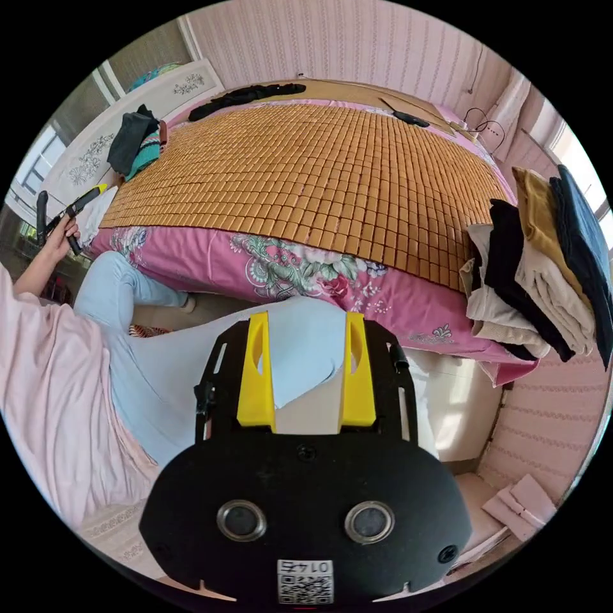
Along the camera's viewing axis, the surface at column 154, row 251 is 34.8 cm out.
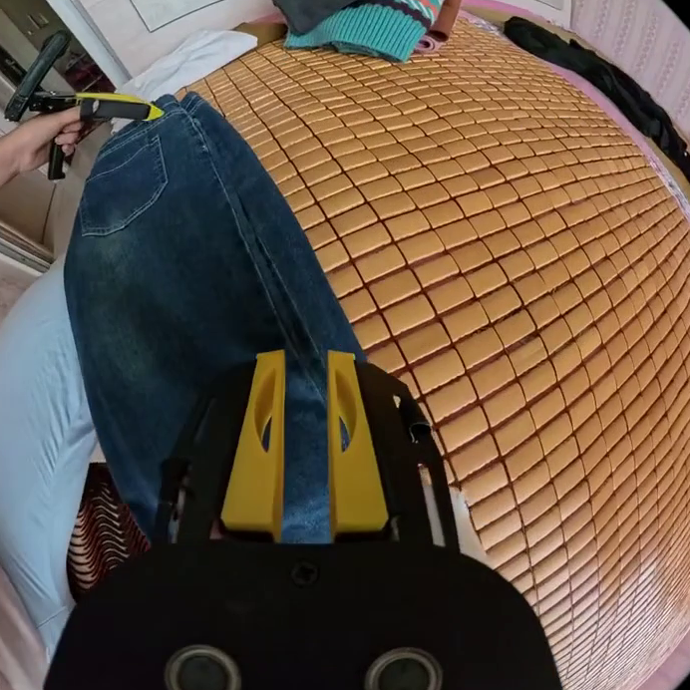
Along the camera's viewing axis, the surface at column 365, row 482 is 6.8 cm out.
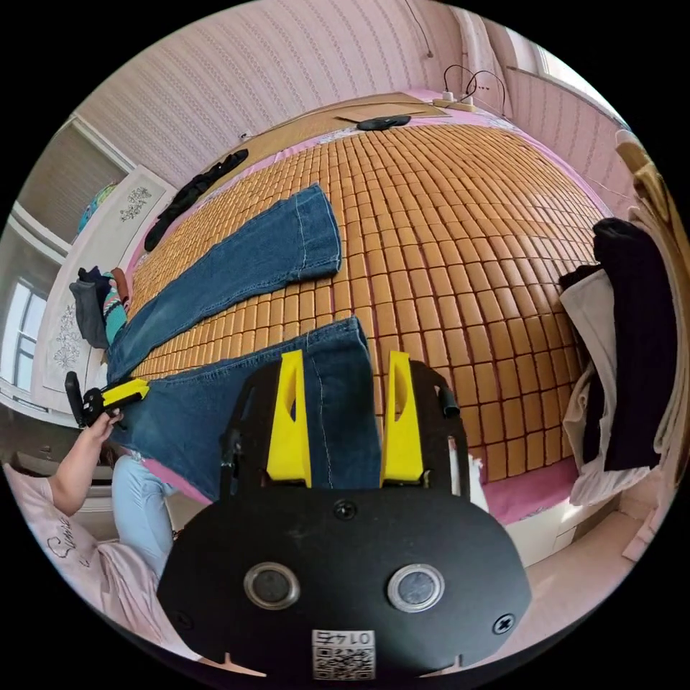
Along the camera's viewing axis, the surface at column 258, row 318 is 26.6 cm out.
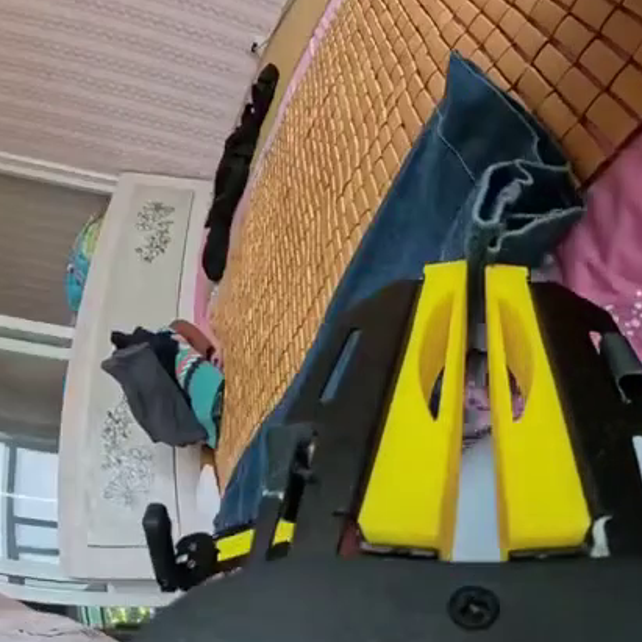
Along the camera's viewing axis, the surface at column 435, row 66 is 37.4 cm out.
